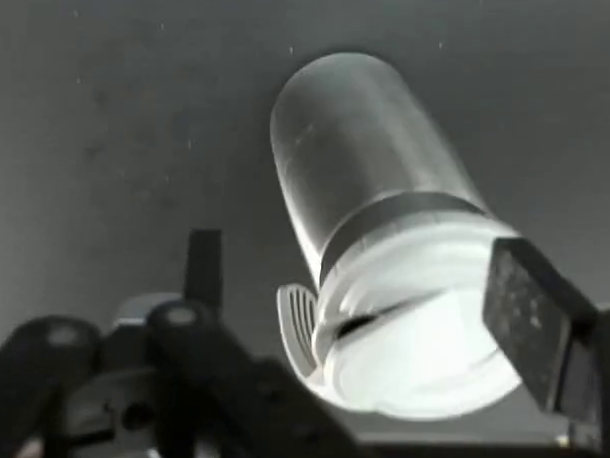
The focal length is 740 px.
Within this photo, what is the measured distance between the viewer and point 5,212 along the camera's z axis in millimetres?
498

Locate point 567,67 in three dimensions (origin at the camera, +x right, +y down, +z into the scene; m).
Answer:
(0.168, -0.105, 0.496)

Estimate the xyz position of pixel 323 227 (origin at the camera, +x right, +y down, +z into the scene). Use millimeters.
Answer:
(7, -1, 316)

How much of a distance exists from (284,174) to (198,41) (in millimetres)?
118

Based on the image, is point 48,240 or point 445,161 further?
point 48,240

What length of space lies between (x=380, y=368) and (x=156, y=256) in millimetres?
287

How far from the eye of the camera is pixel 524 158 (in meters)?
0.52

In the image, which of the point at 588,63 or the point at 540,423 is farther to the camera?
the point at 540,423

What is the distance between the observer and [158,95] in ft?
1.55

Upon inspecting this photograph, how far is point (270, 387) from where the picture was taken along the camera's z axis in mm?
98

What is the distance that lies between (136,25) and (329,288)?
0.831 feet

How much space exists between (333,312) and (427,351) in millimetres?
36

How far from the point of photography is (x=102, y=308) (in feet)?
1.78

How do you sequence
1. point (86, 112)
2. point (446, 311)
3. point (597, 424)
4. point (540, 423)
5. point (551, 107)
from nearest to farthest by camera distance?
point (597, 424)
point (446, 311)
point (86, 112)
point (551, 107)
point (540, 423)

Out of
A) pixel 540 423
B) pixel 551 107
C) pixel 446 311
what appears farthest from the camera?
pixel 540 423

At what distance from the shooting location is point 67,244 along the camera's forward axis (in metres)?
0.52

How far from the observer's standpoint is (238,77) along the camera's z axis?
472 millimetres

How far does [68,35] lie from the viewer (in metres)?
0.45

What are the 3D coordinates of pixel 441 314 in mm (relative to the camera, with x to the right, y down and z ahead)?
(48, 30, 273)

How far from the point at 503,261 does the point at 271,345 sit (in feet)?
1.40

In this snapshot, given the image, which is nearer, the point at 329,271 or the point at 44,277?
the point at 329,271

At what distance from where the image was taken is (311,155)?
36.7 cm

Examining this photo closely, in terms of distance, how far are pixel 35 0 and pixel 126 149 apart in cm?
11.1
